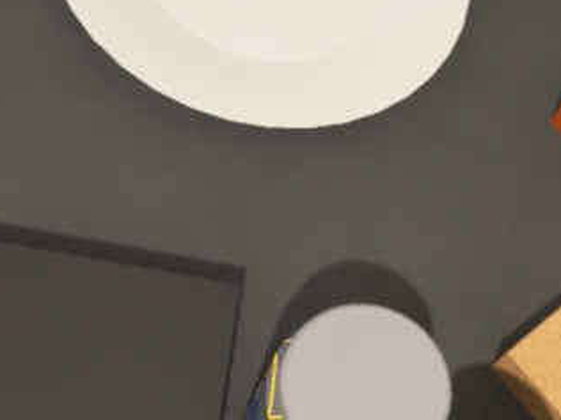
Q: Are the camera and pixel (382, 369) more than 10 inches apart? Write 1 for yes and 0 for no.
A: 1
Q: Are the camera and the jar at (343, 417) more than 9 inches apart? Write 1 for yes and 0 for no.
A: 1
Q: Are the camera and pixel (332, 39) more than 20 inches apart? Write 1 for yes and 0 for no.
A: 1
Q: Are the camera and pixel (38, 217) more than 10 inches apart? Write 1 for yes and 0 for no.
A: 1
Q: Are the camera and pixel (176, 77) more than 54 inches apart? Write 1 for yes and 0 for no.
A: 0
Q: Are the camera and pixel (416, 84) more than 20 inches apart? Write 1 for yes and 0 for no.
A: 1
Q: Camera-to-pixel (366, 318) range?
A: 21.6 inches.
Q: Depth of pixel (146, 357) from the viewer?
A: 23.5 inches.
